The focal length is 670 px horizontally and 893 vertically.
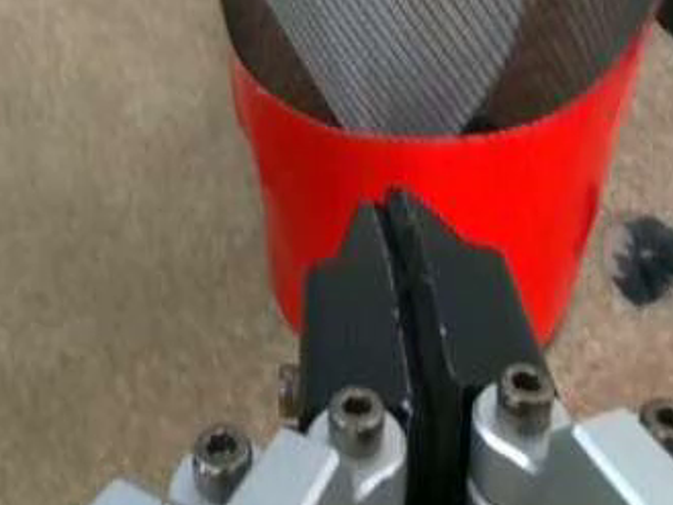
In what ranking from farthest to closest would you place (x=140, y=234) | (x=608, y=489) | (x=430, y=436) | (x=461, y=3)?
(x=140, y=234) → (x=461, y=3) → (x=430, y=436) → (x=608, y=489)

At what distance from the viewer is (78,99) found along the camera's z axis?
53.4 cm

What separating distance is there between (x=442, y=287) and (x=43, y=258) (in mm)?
397

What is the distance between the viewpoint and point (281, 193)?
1.010 feet

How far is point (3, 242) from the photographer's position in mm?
450

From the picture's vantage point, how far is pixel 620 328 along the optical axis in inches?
15.11

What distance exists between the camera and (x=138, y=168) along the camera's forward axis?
1.595ft

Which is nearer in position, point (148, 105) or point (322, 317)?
point (322, 317)

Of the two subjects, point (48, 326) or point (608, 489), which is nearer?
point (608, 489)

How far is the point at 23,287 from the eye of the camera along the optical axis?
42.8 cm

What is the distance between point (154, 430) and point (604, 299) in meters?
0.27

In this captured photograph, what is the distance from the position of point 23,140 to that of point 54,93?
46mm

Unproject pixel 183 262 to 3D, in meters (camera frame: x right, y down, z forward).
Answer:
(-0.103, 0.005, 0.436)

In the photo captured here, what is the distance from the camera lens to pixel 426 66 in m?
0.23

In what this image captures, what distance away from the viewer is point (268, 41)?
0.833 feet

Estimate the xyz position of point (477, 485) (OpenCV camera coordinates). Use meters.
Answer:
(0.019, 0.023, 0.090)

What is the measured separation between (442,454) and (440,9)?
14.8 centimetres

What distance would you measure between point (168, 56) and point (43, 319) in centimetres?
22.1

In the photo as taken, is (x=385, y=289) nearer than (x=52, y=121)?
Yes

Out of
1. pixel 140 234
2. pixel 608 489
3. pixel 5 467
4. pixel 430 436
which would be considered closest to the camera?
pixel 608 489

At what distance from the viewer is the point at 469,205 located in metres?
0.27

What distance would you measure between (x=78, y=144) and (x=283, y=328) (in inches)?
8.59

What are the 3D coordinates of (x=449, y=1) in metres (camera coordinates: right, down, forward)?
(0.036, -0.061, 0.215)
